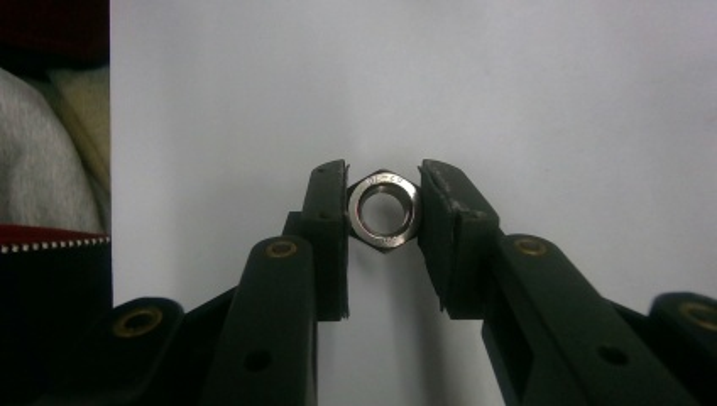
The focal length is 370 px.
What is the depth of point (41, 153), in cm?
16.8
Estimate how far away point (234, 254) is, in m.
0.119
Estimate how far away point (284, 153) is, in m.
0.124
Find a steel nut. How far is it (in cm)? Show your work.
Pixel: (381, 181)
Opposite edges: (384, 170), (384, 251)
Size in pixels = 251 - 170 = 81 px
True size ≈ 2.1 cm
Distance from the camera = focal length · true size / size in pixels = 370 · 2.1 / 81 = 9.6 cm
